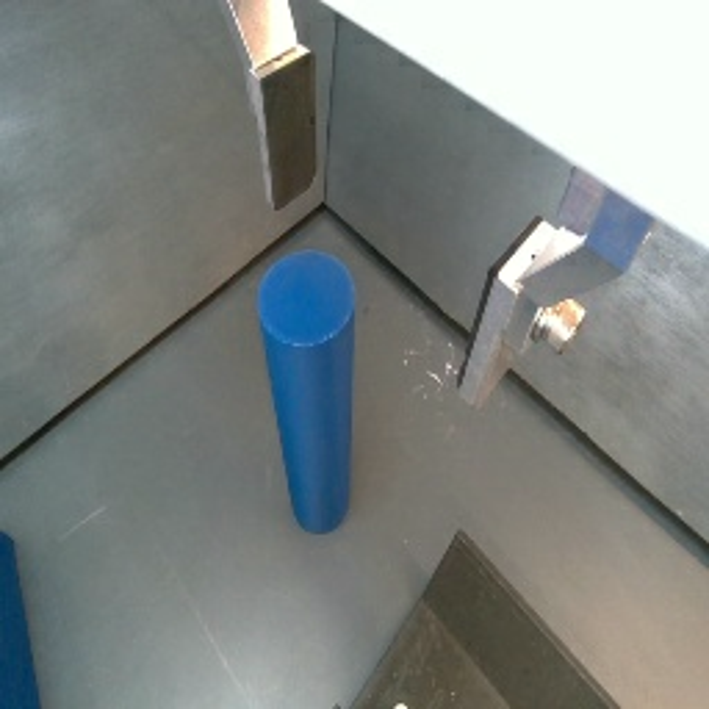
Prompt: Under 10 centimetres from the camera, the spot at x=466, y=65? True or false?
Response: True

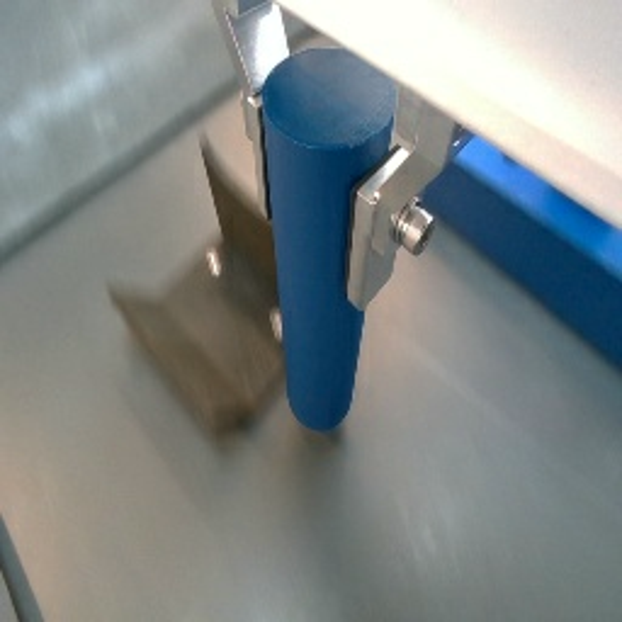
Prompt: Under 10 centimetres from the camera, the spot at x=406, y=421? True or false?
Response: False

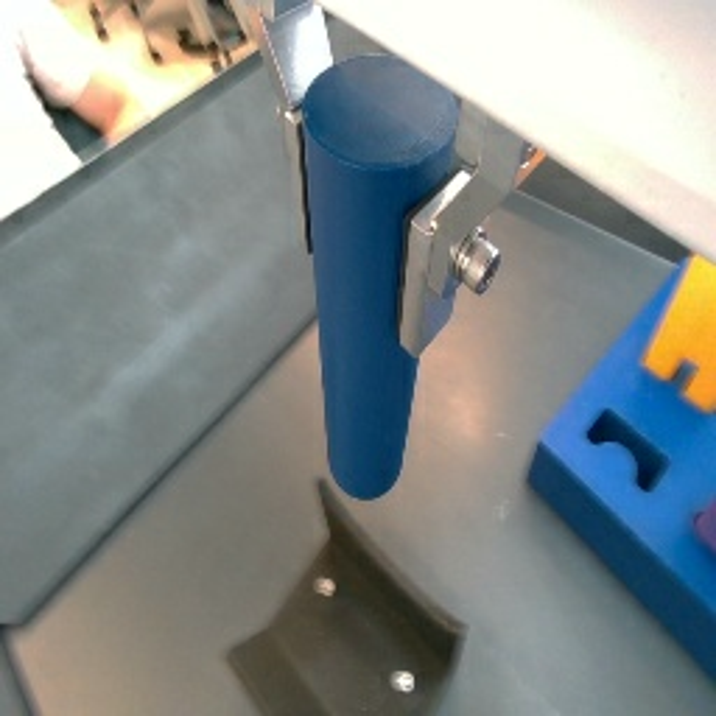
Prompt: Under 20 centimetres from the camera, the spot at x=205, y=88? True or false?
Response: False

